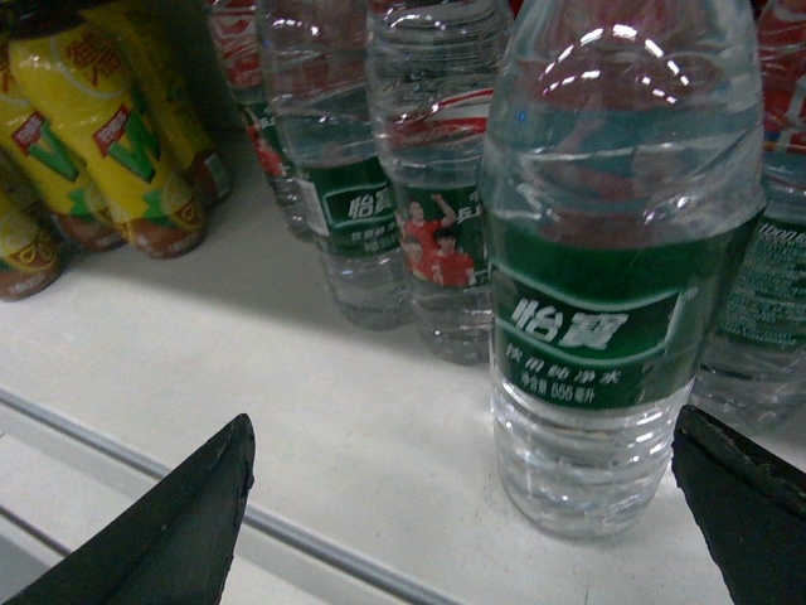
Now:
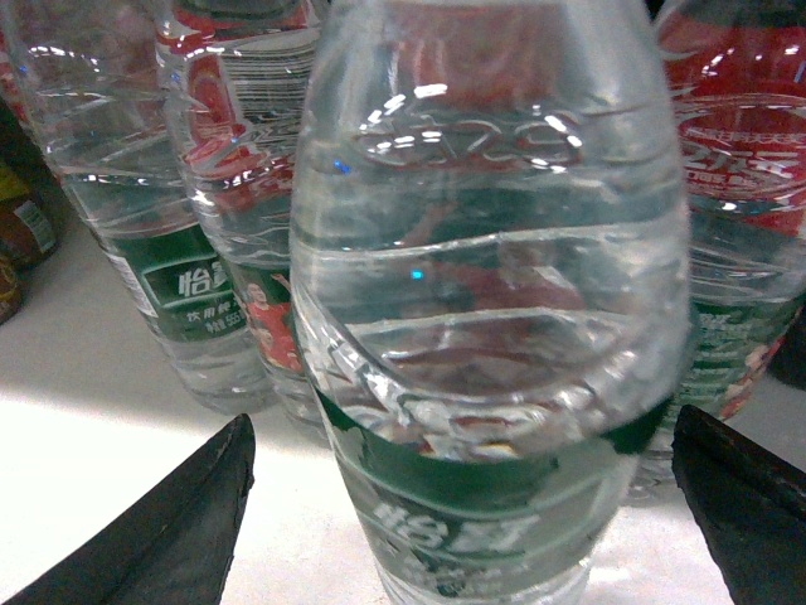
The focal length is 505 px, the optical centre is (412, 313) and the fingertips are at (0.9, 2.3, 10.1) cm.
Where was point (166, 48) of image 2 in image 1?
[377, 15]
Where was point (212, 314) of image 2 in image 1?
[370, 235]
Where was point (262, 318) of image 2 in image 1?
[416, 234]
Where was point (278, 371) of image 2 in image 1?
[420, 284]
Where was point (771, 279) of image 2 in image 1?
out of view
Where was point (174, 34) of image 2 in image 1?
[385, 4]
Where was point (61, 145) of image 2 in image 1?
[280, 92]
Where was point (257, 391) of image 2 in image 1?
[394, 309]
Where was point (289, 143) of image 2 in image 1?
[459, 89]
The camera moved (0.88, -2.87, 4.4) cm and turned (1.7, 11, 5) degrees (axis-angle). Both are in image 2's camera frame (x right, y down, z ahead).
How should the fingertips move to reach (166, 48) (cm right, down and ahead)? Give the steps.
Same point in image 1: (377, 15)
Lens distortion: small
Without the rotation = (377, 15) rotated by (-1.7, -11, -5) degrees = (252, 33)
Shift in x = 252 − 166 = 86 px
Pixels from centre = 252 − 412 = -160 px
Depth = (focal length × move right − pixels from centre × move ahead) ÷ shift = (505 × 0.88 − (-160) × 4.4) ÷ 86 = (444.4 − (-704)) ÷ 86 = 1148.4 ÷ 86 = 13.4 cm
Right of the camera = (x − centre x) × depth ÷ focal length = (166 − 412) × 13.4 ÷ 505 = -6.5 cm
Down from the camera = (y − centre y) × depth ÷ focal length = (48 − 313) × 13.4 ÷ 505 = -7.0 cm
Offset = (right, down, depth) − fingertips = (-6.5, -7.0, 13.4) − (0.9, 2.3, 10.1) = (-7.4, -9.3, 3.3) cm
Would closing now pinch that exact spot? no
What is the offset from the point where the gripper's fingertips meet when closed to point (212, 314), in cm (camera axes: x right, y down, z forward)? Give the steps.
Same point in image 1: (370, 235)
Lens distortion: small
Without the rotation = (370, 235) rotated by (-1.7, -11, -5) degrees = (264, 256)
Shift in y = 256 − 314 = -58 px
Pixels from centre = 256 − 313 = -57 px
Depth = (focal length × move down − pixels from centre × move ahead) ÷ shift = (505 × (-2.87) − (-57) × 4.4) ÷ (-58) = (-1449.35 − (-250.8)) ÷ (-58) = -1198.55 ÷ (-58) = 20.7 cm
Right of the camera = (x − centre x) × depth ÷ focal length = (212 − 412) × 20.7 ÷ 505 = -8.2 cm
Down from the camera = (y − centre y) × depth ÷ focal length = (314 − 313) × 20.7 ÷ 505 = 0.0 cm
Offset = (right, down, depth) − fingertips = (-8.2, 0.0, 20.7) − (0.9, 2.3, 10.1) = (-9.1, -2.3, 10.6) cm
Would closing now pinch that exact spot? no
